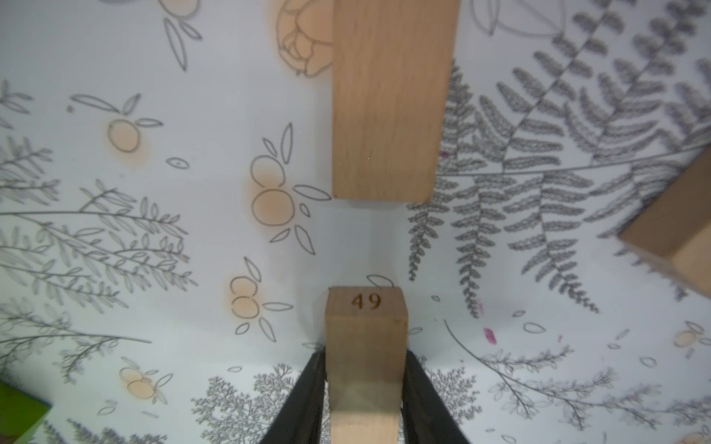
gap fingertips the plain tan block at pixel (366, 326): 3.2 centimeters.
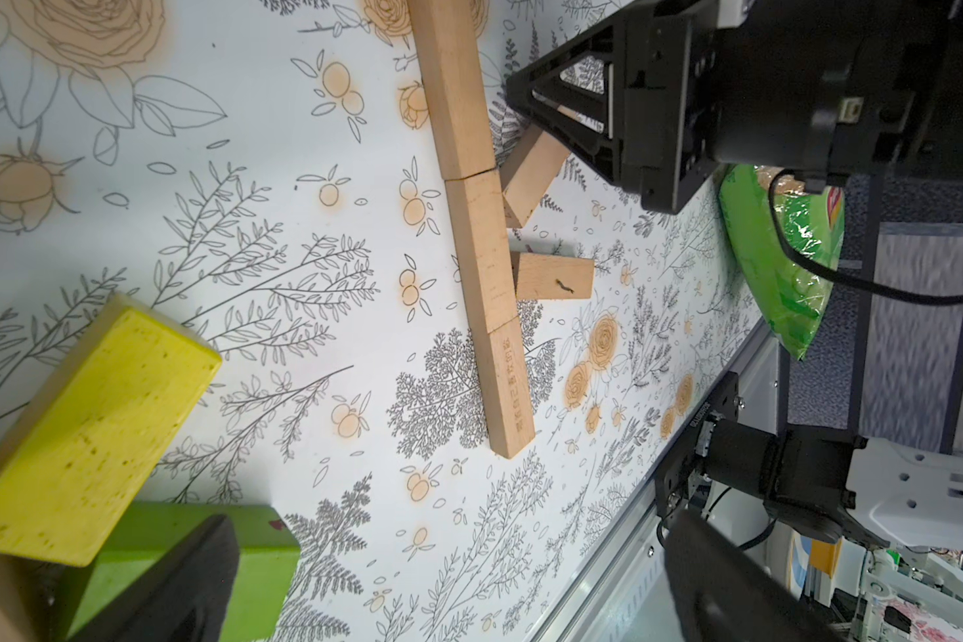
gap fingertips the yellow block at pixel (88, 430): 9.3 centimeters.
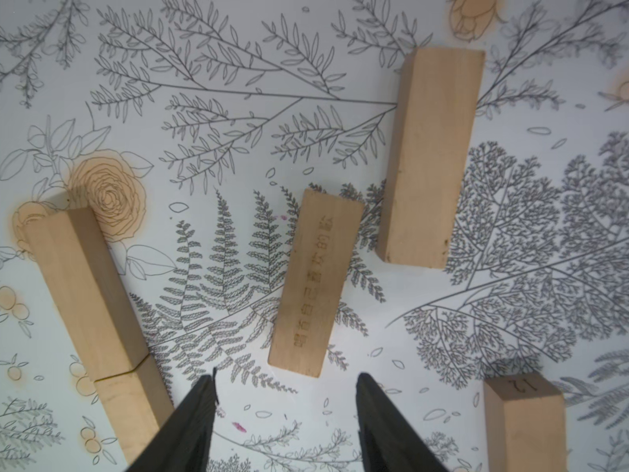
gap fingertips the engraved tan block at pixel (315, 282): 4.0 centimeters.
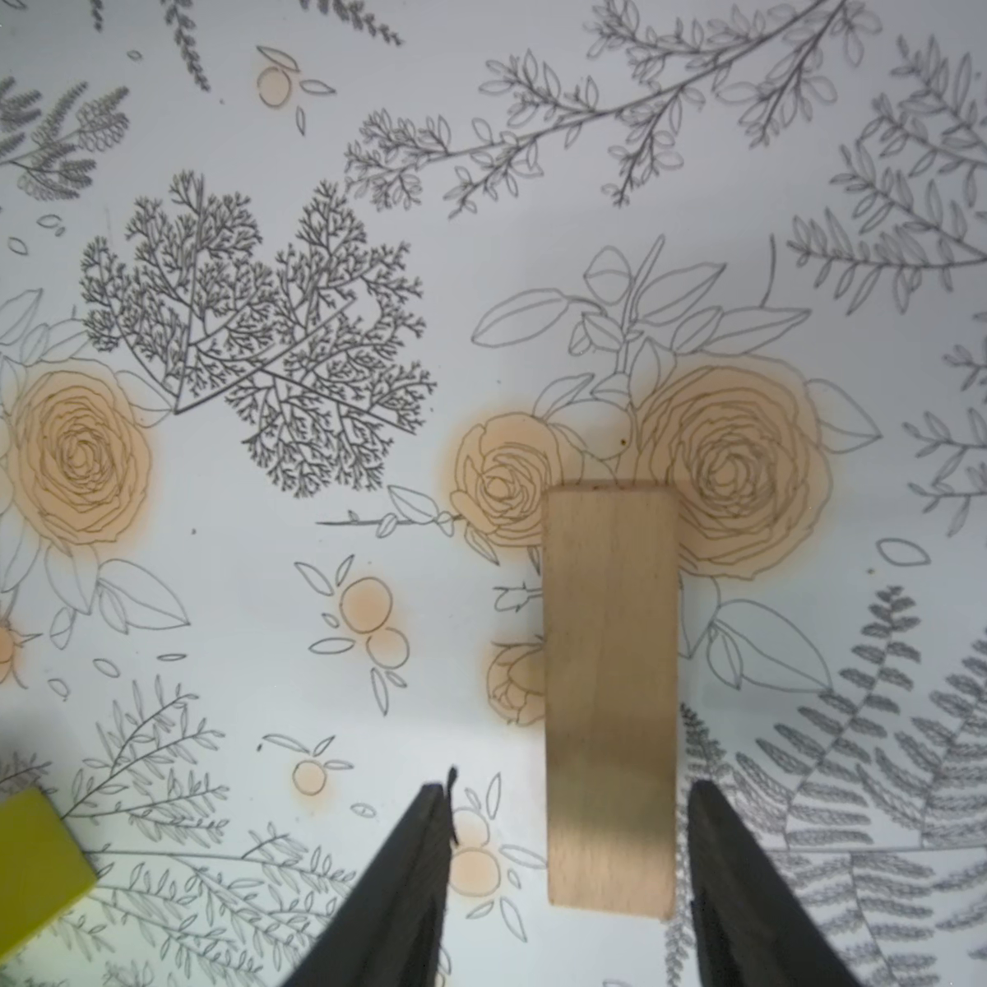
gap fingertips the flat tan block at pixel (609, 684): 2.1 centimeters.
